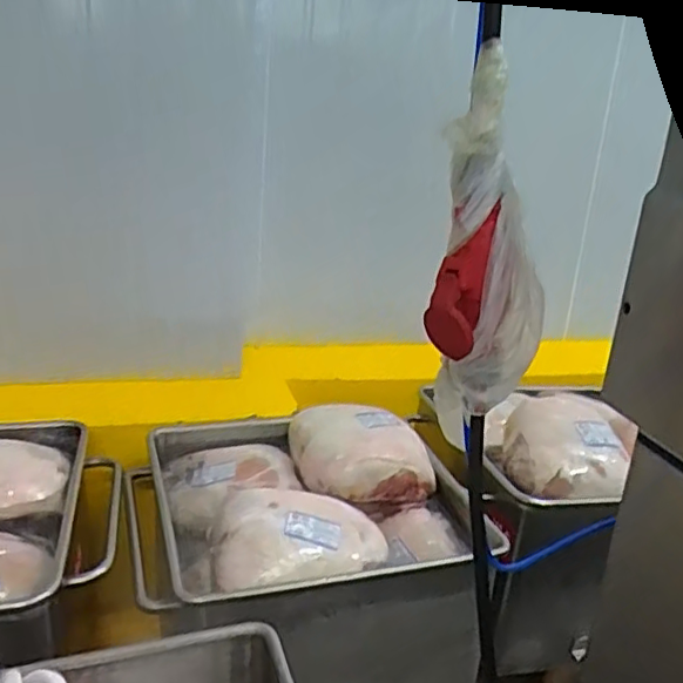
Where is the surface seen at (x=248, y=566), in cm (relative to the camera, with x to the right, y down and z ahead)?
(-16.6, 39.9, 126.4)

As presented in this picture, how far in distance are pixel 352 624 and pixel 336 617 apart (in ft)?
0.135

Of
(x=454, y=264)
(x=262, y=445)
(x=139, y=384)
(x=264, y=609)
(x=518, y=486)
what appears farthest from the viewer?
(x=139, y=384)

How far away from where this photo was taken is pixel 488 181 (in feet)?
2.051

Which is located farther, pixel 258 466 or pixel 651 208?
pixel 258 466

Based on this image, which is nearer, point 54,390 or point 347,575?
point 347,575

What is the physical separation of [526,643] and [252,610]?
0.759 m

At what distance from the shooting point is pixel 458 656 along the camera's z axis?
1414mm

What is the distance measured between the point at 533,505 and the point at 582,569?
0.595ft

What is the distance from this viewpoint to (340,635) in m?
1.323

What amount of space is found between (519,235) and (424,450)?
3.267 feet

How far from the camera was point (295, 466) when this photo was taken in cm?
166.4

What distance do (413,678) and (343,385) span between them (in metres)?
0.908

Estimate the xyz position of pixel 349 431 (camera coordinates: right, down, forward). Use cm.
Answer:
(1.7, 20.6, 163.3)

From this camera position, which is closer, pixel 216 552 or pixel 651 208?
pixel 651 208

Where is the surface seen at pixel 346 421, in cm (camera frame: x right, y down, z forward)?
(1.2, 18.7, 165.9)

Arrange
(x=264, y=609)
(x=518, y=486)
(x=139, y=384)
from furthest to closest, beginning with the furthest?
(x=139, y=384) > (x=518, y=486) > (x=264, y=609)

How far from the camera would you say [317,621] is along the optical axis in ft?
4.230

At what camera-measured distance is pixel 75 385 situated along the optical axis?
1.855m

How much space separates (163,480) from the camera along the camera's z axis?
164.3 cm

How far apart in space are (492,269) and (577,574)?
44.72 inches

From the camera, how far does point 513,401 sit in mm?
1755

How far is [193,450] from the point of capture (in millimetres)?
1753
